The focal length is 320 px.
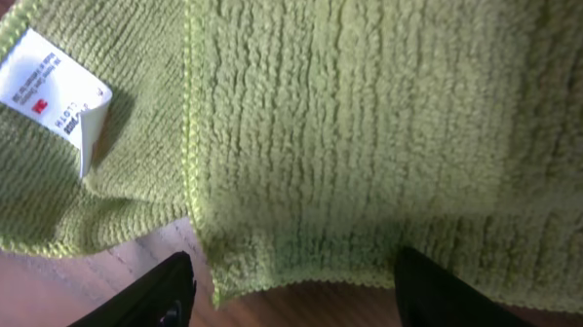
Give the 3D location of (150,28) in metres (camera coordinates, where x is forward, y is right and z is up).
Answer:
(0.084, -0.038, 0.037)

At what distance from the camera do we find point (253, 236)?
9.1cm

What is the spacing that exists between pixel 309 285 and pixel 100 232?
0.067m

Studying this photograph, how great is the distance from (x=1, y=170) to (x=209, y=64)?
0.068 m

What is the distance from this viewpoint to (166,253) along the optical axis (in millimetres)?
108

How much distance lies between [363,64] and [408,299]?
5.8cm

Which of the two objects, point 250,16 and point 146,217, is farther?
point 146,217

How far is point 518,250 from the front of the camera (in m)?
0.089

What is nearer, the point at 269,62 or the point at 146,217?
the point at 269,62

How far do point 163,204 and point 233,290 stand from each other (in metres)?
0.034

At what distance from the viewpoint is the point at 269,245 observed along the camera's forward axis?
3.67 inches

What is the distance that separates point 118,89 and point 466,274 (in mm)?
114

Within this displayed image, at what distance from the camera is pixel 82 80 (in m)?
0.087

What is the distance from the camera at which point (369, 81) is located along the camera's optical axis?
7.0cm

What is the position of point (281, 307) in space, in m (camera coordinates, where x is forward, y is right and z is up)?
(0.108, -0.003, -0.049)

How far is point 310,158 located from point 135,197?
53 mm

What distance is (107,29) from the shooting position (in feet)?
0.277

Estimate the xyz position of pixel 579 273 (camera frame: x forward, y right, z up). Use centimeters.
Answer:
(8.8, 8.0, -3.1)

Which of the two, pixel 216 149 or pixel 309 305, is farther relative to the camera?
pixel 309 305

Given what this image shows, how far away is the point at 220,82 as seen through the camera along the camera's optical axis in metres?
0.074

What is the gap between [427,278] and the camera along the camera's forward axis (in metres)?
0.074
